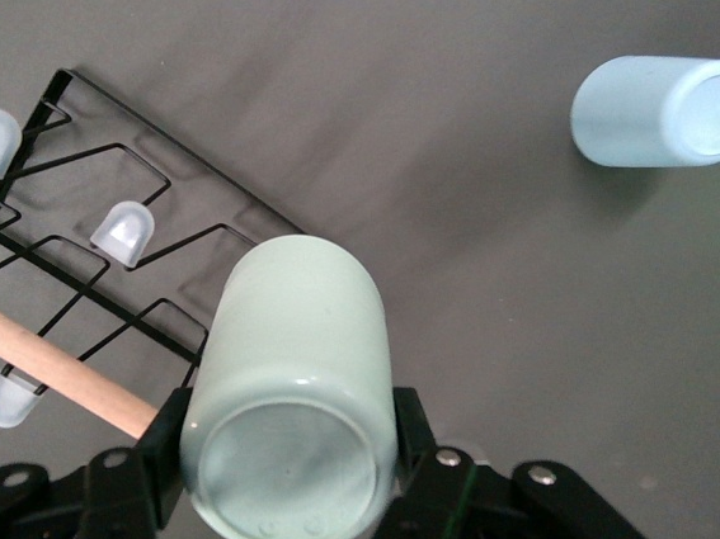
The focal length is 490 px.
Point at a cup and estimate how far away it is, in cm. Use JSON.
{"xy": [290, 448], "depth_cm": 12.4}
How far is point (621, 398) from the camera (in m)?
0.411
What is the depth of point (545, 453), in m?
0.421
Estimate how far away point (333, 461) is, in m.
0.125
